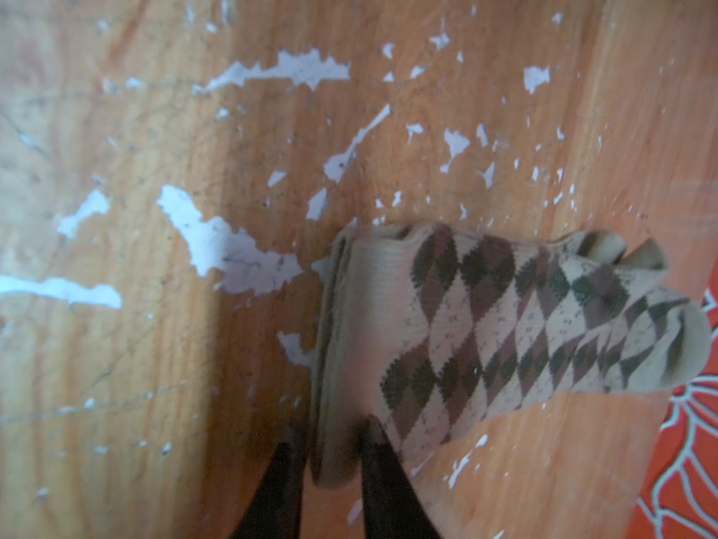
straight-line distance the cuff at <356, 327> to the point at <607, 500> (cm)	46
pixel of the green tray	not in this picture
the point at <313, 192> depth estimate (cm)	8
